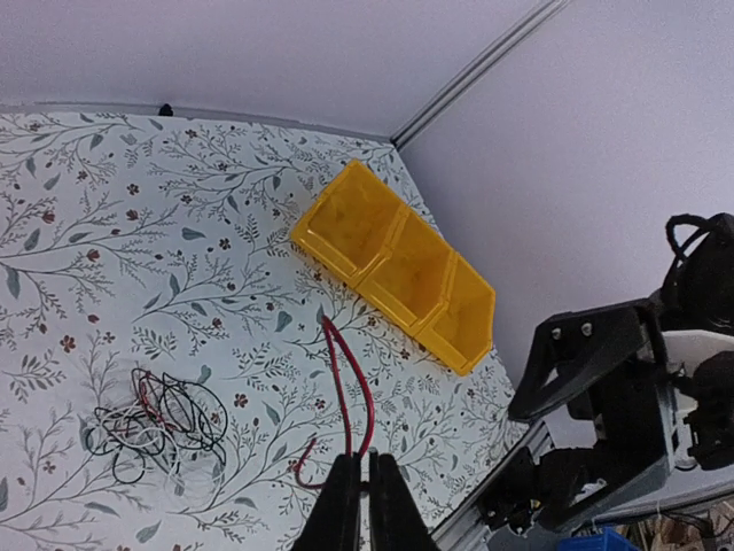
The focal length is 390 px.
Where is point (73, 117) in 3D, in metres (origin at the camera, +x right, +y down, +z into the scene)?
(-0.394, -0.207, 0.404)

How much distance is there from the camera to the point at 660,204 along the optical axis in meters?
0.559

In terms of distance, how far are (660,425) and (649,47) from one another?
724 millimetres

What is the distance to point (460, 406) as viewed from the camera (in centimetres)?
61.8

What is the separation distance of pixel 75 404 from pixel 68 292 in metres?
0.118

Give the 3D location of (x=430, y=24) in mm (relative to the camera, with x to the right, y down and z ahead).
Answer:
(121, -443, 606)

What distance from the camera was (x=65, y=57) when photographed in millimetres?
360

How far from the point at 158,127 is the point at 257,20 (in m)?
0.211

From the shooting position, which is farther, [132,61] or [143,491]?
[132,61]

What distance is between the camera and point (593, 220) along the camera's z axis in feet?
2.139

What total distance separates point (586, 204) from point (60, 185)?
0.841m

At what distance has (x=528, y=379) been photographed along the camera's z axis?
0.595 ft

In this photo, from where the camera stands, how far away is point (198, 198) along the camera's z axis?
488mm

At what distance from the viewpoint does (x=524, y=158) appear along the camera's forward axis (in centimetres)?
73.3

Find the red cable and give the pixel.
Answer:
(369,400)

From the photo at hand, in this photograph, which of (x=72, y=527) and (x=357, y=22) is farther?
(x=357, y=22)

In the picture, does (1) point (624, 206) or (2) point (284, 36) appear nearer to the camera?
(2) point (284, 36)

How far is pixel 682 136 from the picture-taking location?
1.668 feet
